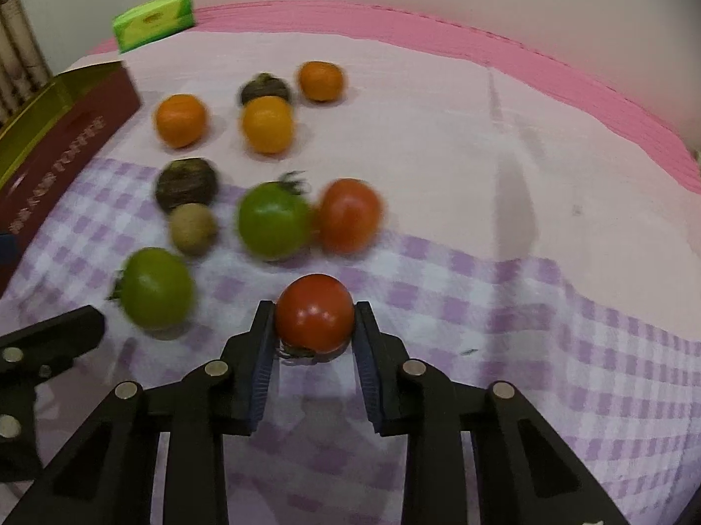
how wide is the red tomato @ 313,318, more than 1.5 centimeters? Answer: yes
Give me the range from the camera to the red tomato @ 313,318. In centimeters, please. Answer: 9.9 centimeters
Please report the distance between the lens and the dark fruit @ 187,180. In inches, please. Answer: 5.8 inches
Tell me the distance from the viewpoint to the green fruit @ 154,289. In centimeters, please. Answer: 10.6 centimeters
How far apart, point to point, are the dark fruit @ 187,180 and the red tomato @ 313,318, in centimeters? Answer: 9.9 centimeters
